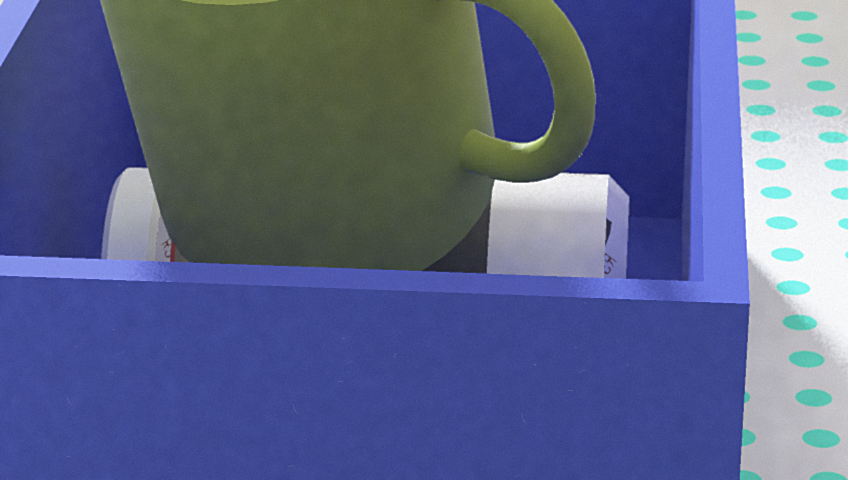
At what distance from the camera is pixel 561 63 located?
64.1 cm

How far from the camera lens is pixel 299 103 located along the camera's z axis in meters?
0.642

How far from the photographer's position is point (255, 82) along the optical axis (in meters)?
0.637

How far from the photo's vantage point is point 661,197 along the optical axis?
90.0cm

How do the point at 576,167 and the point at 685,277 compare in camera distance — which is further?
the point at 576,167

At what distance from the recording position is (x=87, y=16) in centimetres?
82.2

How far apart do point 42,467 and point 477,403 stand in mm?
101

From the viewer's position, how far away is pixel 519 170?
2.219ft

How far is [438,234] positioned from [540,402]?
96mm

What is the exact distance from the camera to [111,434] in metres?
0.619

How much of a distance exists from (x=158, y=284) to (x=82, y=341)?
0.023 meters

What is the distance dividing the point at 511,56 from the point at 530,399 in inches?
11.54

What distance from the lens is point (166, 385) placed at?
61.2 cm

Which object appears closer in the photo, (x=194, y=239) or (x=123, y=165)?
(x=194, y=239)

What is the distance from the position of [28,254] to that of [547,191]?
0.473ft

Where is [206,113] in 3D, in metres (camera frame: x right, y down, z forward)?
(-0.051, -0.030, 0.650)

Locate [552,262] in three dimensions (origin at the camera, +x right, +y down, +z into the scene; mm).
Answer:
(35, 6, 752)

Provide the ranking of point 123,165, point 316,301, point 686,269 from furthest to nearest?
point 123,165, point 686,269, point 316,301

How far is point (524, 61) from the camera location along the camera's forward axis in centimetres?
88.4

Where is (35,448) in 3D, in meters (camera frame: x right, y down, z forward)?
(-0.088, 0.047, 0.622)

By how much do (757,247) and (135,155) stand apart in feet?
0.676

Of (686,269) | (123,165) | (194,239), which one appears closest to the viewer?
(194,239)
